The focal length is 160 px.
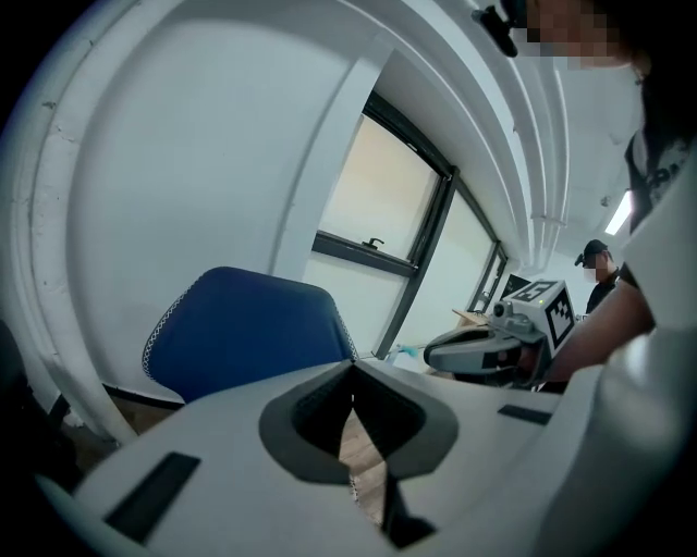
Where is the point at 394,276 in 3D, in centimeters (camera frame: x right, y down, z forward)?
(32.9, -2.2, 114.1)

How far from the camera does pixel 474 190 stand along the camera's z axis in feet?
3.799

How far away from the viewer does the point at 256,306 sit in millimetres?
292

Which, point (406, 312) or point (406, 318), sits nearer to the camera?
point (406, 312)

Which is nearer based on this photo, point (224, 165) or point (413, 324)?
point (224, 165)

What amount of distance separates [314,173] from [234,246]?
0.297 m

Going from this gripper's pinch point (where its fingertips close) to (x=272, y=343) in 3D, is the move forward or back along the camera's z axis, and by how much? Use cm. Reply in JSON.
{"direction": "forward", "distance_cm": 18.7}

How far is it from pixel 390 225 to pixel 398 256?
23.6 centimetres

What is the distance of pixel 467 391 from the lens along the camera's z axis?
0.178 feet

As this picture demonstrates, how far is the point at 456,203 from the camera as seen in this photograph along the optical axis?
1.214 metres

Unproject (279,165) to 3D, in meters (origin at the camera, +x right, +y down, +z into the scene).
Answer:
(-0.184, -0.305, 0.368)

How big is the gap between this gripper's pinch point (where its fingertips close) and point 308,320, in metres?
0.252

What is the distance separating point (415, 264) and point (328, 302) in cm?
96.5

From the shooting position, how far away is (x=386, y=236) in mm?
1034

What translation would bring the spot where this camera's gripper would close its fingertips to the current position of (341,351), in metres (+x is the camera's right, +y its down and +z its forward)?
(-0.024, 0.112, 0.249)

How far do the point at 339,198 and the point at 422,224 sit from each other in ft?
2.205

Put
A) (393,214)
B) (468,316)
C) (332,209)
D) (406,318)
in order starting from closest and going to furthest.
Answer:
(332,209) → (393,214) → (468,316) → (406,318)

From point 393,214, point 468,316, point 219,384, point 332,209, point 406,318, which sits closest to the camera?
point 219,384

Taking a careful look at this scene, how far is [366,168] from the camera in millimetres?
803

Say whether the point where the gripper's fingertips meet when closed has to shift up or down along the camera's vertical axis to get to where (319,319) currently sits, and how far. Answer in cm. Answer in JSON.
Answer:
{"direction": "down", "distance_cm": 3.4}

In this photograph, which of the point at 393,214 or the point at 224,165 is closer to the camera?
the point at 224,165

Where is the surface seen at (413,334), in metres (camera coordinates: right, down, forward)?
(0.668, 0.565, 1.585)

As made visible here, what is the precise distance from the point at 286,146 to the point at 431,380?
542 mm

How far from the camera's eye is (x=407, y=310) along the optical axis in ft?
4.093

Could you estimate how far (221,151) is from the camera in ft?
0.939

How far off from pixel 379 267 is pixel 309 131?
31.37 inches

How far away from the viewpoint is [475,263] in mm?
1784
